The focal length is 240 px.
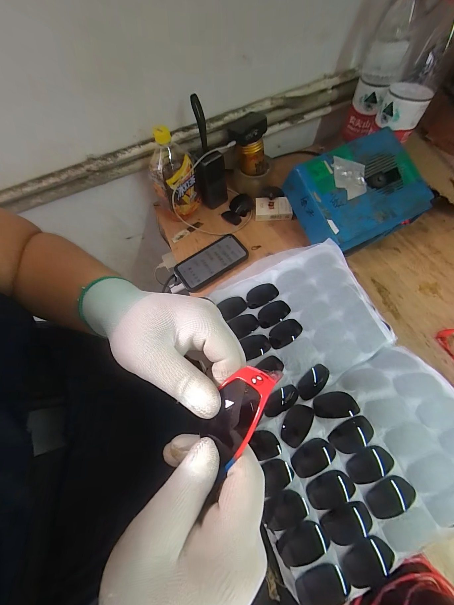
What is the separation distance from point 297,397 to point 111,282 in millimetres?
291

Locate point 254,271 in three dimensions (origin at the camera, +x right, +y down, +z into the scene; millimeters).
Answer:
(49, -55, 436)

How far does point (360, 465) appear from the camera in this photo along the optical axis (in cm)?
31.6

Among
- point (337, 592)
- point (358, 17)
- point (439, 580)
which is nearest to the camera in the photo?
point (337, 592)

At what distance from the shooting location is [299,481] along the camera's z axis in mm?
299

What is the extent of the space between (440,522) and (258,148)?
68.6cm

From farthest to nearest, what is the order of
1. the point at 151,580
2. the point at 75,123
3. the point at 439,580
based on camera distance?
the point at 75,123 → the point at 439,580 → the point at 151,580

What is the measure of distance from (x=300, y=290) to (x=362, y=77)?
541 millimetres

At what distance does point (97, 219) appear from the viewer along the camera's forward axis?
0.678 meters

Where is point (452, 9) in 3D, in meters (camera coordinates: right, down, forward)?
(0.375, -0.486, 0.404)

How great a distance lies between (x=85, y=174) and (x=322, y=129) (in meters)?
0.665

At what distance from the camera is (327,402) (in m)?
0.354

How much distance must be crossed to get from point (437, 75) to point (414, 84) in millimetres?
36

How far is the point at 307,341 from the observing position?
366 mm

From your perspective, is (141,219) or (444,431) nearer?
(444,431)

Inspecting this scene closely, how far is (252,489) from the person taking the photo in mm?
142

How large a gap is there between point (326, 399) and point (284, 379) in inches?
2.72

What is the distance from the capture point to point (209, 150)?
52.8 cm

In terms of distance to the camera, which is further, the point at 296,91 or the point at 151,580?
the point at 296,91

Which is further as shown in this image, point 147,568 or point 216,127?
point 216,127

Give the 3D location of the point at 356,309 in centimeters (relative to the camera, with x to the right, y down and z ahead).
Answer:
(20.0, 1.1, 37.6)

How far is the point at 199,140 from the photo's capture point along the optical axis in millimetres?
573

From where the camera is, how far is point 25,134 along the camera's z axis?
1.492 ft
